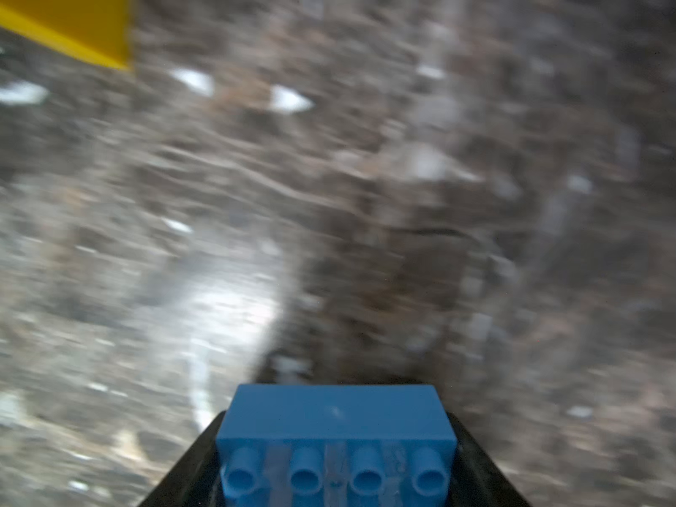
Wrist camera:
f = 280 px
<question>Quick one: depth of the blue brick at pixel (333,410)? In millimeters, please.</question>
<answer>81 mm</answer>
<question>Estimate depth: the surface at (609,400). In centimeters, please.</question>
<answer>9.5 cm</answer>
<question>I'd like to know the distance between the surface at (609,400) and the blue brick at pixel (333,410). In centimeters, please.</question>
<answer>9.2 cm</answer>
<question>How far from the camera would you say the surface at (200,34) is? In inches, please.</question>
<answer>3.2 in</answer>
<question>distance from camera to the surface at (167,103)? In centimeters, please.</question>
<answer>8.5 cm</answer>
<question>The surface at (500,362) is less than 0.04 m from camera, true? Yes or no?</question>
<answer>no</answer>
